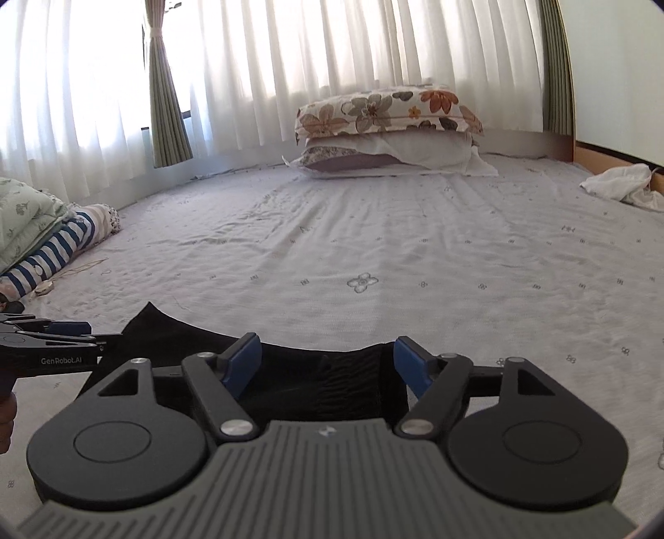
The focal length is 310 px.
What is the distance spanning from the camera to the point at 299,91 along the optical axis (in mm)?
1471

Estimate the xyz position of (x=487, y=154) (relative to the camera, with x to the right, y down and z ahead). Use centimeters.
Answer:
(84.2, -57.7, 142.3)

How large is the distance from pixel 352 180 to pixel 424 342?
0.882m

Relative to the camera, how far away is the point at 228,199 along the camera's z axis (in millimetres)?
1101

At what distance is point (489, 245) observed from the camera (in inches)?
19.68

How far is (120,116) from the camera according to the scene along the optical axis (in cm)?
129.3

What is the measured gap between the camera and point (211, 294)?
458mm

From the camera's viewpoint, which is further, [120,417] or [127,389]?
[127,389]

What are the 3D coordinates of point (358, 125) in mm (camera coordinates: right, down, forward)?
(111, -509, 1067)

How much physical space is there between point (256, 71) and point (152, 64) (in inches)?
26.22

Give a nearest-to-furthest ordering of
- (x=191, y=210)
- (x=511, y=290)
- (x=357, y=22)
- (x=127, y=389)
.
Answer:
(x=127, y=389) → (x=511, y=290) → (x=191, y=210) → (x=357, y=22)

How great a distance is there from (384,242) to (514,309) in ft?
0.913

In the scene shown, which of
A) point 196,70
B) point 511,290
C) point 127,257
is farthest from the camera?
point 196,70

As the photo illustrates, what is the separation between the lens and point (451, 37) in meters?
1.183

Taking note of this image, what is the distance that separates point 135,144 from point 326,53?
1188 millimetres

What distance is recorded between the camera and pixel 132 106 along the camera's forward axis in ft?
4.560

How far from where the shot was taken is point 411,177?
3.437 ft

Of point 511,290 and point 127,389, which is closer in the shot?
point 127,389

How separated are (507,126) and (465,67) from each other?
379 mm

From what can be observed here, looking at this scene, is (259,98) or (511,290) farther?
(259,98)

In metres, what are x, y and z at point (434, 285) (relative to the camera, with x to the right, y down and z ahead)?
(0.147, 0.031, 0.413)

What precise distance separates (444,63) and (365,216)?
1.182m

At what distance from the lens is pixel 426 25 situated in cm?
117.2
